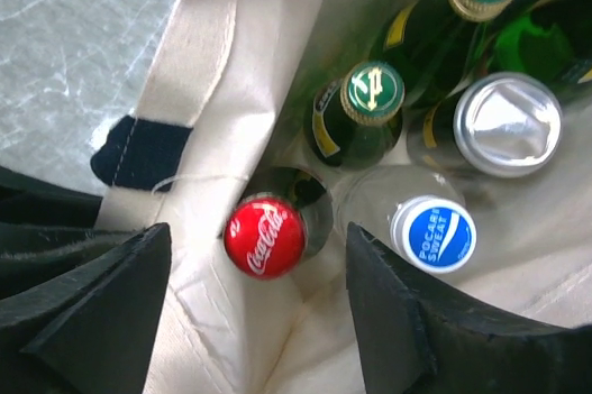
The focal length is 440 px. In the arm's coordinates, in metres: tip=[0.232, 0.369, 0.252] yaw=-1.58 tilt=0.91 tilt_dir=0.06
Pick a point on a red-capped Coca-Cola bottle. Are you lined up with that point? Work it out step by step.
Red-capped Coca-Cola bottle: at (265, 239)
Spot straight below the gripper: (255, 234)
Offset right in the picture ~ 0.004 m
Offset up in the picture ~ -0.001 m
Picture right, in the arm's axes = (cos(yaw), sin(yaw)) = (cos(-1.58), sin(-1.58)) = (-0.009, -1.000)
Picture up, in the arm's axes = (-sin(yaw), cos(yaw)) = (1.000, -0.009)
Move = offset right * picture right + offset up * picture up = 0.004 * (-0.009, -1.000) + (-0.001) * (1.000, -0.009) = (-0.001, -0.004) m
New position = tip + move = (0.232, 0.369) + (-0.001, -0.004) = (0.231, 0.365) m
Length of the move = sqrt((-0.001)**2 + (-0.004)**2) = 0.004 m
Lined up (within 0.02 m)? 0.004 < 0.02, so yes
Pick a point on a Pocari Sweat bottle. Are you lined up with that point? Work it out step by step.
Pocari Sweat bottle: at (435, 232)
Spot straight below the gripper: (255, 234)
Offset right in the picture ~ 0.068 m
Offset up in the picture ~ -0.001 m
Picture right, in the arm's axes = (cos(yaw), sin(yaw)) = (cos(-1.58), sin(-1.58)) = (-0.009, -1.000)
Picture up, in the arm's axes = (-sin(yaw), cos(yaw)) = (1.000, -0.009)
Move = offset right * picture right + offset up * picture up = 0.068 * (-0.009, -1.000) + (-0.001) * (1.000, -0.009) = (-0.002, -0.068) m
New position = tip + move = (0.232, 0.369) + (-0.002, -0.068) = (0.230, 0.301) m
Length of the move = sqrt((-0.002)**2 + (-0.068)**2) = 0.068 m
Lined up (within 0.02 m)? 0.068 >= 0.02, so no
